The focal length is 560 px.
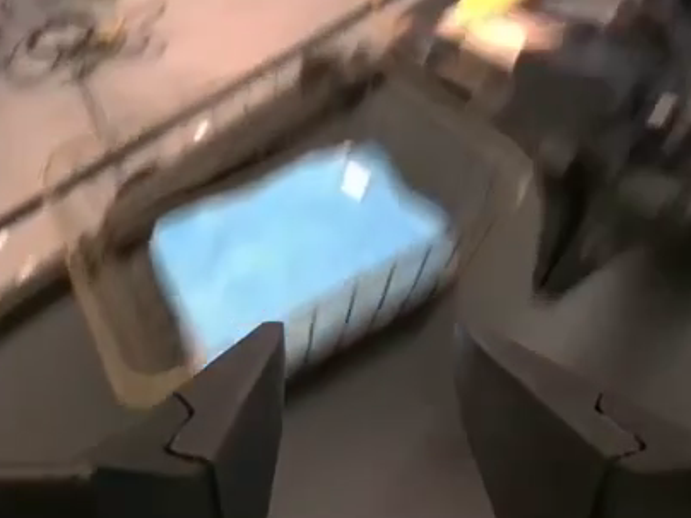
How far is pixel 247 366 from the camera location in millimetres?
83

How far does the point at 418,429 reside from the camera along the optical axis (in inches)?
15.57

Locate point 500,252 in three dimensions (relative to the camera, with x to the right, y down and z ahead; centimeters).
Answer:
(13.5, -0.6, 49.1)

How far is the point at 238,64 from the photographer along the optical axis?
6.412 ft

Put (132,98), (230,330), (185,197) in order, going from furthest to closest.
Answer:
(132,98) → (185,197) → (230,330)

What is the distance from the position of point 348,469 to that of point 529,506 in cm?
32.2

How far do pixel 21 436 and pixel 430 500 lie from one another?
29.9cm

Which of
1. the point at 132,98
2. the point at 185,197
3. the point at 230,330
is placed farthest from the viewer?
the point at 132,98

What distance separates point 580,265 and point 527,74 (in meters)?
0.109

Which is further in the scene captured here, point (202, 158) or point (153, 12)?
point (153, 12)

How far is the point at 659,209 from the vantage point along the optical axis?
26.0 cm

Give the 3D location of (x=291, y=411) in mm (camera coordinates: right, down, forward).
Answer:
(-40, 112, 407)

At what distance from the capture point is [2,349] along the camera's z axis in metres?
0.444

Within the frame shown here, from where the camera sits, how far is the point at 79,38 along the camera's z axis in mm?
2255

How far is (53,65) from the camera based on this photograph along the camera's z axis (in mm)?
2151

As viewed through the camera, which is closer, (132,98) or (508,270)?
(508,270)

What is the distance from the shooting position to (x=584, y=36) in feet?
0.736

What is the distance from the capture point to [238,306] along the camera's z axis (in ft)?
1.340

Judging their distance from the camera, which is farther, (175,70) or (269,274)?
(175,70)

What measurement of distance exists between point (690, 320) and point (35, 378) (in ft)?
1.704

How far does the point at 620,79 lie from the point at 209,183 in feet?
1.366

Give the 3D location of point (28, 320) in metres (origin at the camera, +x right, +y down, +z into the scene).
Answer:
(-0.273, 0.053, 0.461)

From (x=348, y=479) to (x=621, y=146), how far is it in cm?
26.4
